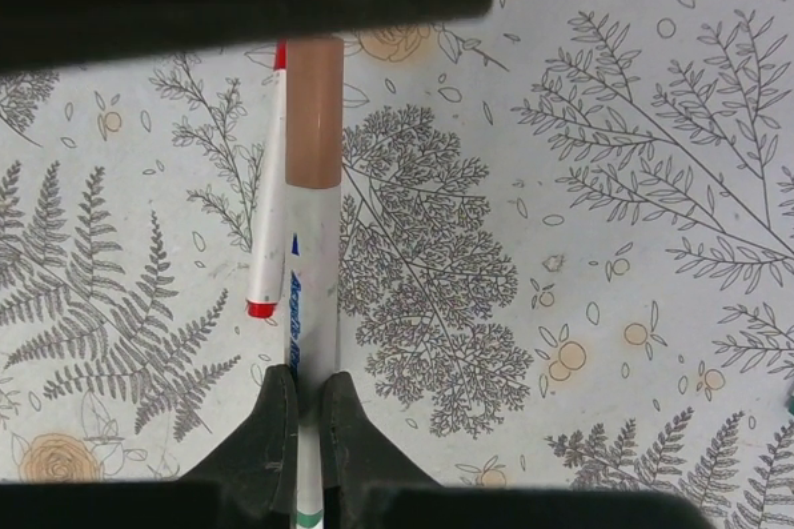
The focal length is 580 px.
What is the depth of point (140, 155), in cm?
23.2
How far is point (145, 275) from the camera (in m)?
0.24
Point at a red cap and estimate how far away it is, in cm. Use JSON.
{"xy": [263, 311], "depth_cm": 22.6}
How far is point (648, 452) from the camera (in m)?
0.22
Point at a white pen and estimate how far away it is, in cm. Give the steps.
Location: (313, 148)
Endpoints: (290, 306), (338, 307)
Apparent span = sqrt((338 - 290)**2 + (307 - 306)**2) = 48 px
Physical span ~ 1.1 cm
Distance from the camera = focal length * physical span / apparent span = 580 * 1.1 / 48 = 13.3 cm
